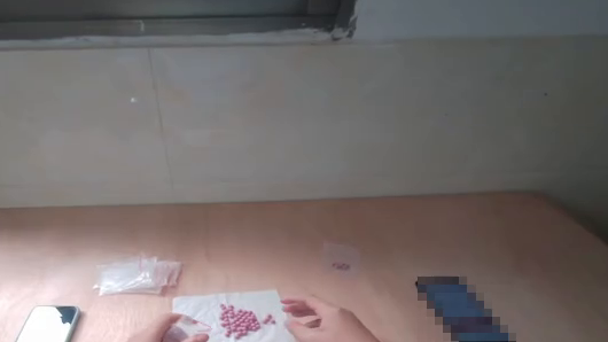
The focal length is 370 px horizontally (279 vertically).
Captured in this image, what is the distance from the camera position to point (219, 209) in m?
0.784

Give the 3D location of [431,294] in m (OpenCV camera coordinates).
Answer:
(0.206, 0.255, 0.600)

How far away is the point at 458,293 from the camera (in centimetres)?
60.9

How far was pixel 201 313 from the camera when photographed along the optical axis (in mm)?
497

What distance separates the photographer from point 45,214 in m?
0.716

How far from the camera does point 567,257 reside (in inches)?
28.60

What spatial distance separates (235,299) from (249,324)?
0.064m

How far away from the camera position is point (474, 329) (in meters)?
0.541

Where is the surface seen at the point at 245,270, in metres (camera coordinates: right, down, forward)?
(-0.096, 0.217, 0.617)

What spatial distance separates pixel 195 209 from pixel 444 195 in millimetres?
526

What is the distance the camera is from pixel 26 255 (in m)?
0.580

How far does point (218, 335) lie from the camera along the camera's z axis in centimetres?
46.4

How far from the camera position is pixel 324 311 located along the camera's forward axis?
42.1 cm

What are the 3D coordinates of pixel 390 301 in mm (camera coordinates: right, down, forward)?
(142, 264, 578)
